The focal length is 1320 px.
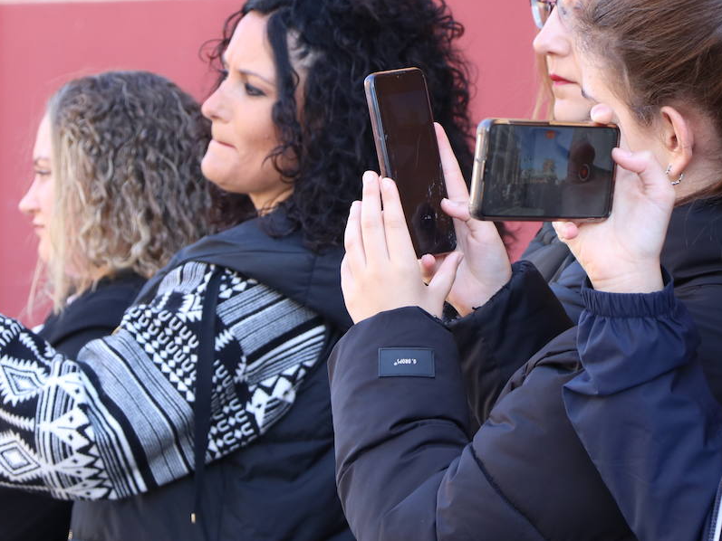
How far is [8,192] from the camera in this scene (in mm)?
4879

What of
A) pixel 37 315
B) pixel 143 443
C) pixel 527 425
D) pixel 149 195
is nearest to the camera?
pixel 527 425

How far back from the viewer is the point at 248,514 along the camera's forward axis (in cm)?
216

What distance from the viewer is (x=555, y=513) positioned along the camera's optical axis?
1448mm

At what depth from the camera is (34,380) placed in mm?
2133

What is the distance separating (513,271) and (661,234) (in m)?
0.37

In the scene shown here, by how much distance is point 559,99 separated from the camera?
2.14 metres

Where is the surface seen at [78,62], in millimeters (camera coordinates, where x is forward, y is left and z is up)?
(4665, 1015, 746)

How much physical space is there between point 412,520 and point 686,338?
0.37m

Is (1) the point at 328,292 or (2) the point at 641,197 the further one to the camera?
(1) the point at 328,292

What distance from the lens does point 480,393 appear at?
5.89 feet

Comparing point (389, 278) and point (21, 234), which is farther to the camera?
point (21, 234)

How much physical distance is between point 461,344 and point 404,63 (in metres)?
0.72

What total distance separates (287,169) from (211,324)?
326mm

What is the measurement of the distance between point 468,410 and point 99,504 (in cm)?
85

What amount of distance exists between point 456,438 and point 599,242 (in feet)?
0.99

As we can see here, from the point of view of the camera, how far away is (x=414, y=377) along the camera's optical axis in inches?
63.8

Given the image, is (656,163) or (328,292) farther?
(328,292)

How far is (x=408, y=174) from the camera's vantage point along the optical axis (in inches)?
72.4

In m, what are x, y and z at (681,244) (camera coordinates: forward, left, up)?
(1.60, -0.38, 0.03)

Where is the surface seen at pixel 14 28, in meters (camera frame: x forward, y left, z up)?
(4.82, 1.29, 0.90)

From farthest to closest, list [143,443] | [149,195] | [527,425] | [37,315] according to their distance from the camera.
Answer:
[37,315] > [149,195] > [143,443] > [527,425]

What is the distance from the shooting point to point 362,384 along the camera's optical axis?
1630 millimetres
